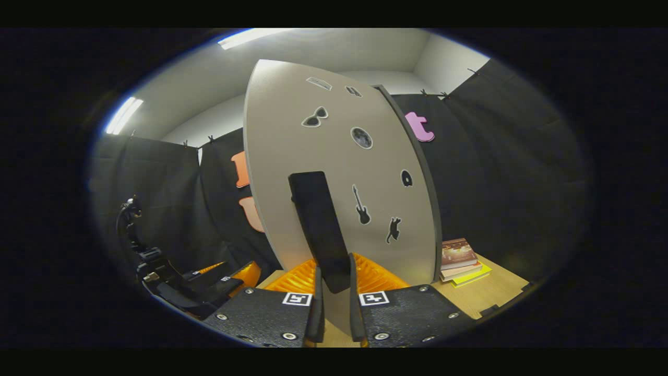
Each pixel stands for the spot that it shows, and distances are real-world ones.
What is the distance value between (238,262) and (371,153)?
1118 mm

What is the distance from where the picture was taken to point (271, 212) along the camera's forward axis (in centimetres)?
11.6

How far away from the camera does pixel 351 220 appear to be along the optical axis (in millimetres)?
157

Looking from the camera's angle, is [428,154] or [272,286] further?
[428,154]

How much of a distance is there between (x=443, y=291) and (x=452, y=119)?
3.653ft

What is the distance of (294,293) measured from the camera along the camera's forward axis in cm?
7.1

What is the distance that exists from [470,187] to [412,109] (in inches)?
26.72

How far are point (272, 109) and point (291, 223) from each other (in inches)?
4.84

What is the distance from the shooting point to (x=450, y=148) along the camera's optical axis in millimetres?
784

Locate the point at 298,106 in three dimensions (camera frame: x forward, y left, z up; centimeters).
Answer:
(15.3, 4.0, 10.4)

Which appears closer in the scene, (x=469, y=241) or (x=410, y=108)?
(x=469, y=241)

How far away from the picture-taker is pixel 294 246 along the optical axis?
12.0 centimetres

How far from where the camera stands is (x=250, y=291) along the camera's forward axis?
2.59 inches

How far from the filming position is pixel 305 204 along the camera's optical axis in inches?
4.70

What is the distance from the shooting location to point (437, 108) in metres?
0.862

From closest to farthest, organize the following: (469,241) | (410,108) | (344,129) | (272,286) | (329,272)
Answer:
1. (272,286)
2. (329,272)
3. (344,129)
4. (469,241)
5. (410,108)

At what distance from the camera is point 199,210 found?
2.709 feet

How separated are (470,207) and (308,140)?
0.985 meters

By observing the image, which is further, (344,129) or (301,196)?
(344,129)

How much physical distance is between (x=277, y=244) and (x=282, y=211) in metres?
0.028

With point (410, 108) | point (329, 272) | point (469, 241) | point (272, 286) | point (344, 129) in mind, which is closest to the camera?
point (272, 286)

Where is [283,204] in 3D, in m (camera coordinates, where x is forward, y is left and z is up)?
(0.123, 0.040, -0.011)

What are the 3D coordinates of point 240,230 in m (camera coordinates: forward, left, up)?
(0.886, 0.590, -0.270)
